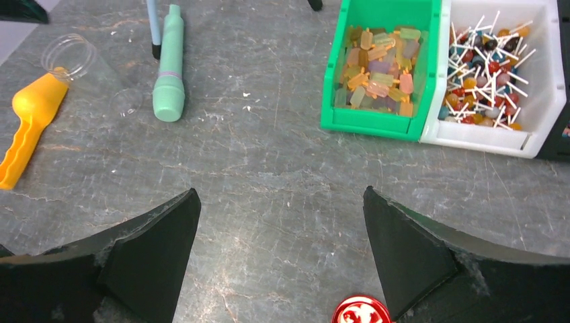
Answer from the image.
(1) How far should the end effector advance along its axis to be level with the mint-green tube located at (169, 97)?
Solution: It's 250 mm.
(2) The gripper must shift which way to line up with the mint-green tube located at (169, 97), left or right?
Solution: Easy: left.
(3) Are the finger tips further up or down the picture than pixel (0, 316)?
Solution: The finger tips are further up in the picture.
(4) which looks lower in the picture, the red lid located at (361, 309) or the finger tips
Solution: In the picture, the red lid located at (361, 309) appears lower than the finger tips.
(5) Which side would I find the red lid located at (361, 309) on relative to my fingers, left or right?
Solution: Right.
